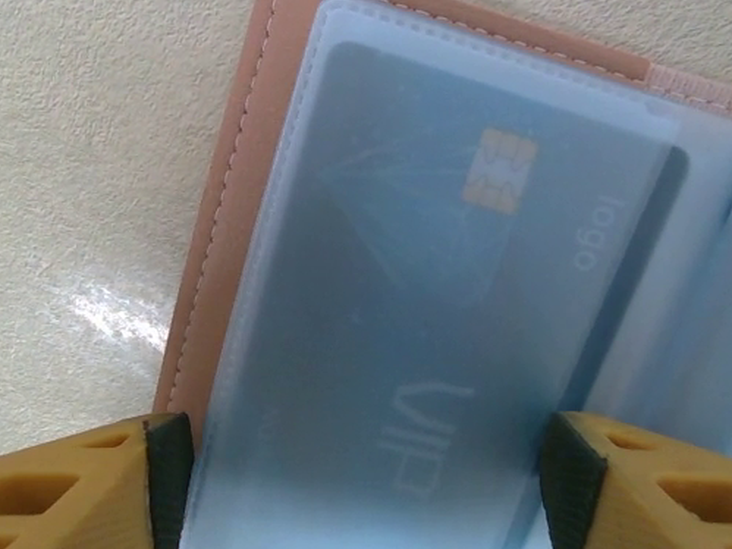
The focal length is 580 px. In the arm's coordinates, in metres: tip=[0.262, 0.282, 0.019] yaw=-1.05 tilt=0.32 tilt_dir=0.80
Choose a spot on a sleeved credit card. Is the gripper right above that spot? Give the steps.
Sleeved credit card: pixel (455, 323)
Where the gripper would land: (367, 439)
Gap right in the picture ≈ 0.013 m
Gap up in the picture ≈ 0.020 m
Picture right, in the arm's axes = (cos(yaw), sin(yaw)) = (cos(-1.05), sin(-1.05)) = (0.498, -0.867)
Picture up, in the arm's axes = (-sin(yaw), cos(yaw)) = (0.867, 0.498)
Move = gap right * picture right + gap up * picture up = 0.013 * (0.498, -0.867) + 0.020 * (0.867, 0.498) = (0.024, -0.001) m
Goal = tip + move = (0.262, 0.282) + (0.024, -0.001) = (0.286, 0.281) m
Distance to move = sqrt(0.024^2 + (-0.001)^2) = 0.024 m
Lined up (within 0.02 m)? 0.024 >= 0.02, so no
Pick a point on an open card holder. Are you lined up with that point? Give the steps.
Open card holder: pixel (214, 220)
Where the gripper would land: (367, 439)
Gap right in the picture ≈ -0.026 m
Gap up in the picture ≈ 0.035 m
Picture right, in the arm's axes = (cos(yaw), sin(yaw)) = (cos(-1.05), sin(-1.05)) = (0.498, -0.867)
Picture up, in the arm's axes = (-sin(yaw), cos(yaw)) = (0.867, 0.498)
Move = gap right * picture right + gap up * picture up = -0.026 * (0.498, -0.867) + 0.035 * (0.867, 0.498) = (0.017, 0.040) m
Goal = tip + move = (0.262, 0.282) + (0.017, 0.040) = (0.279, 0.322) m
Distance to move = sqrt(0.017^2 + 0.040^2) = 0.043 m
Lined up (within 0.02 m)? 0.043 >= 0.02, so no
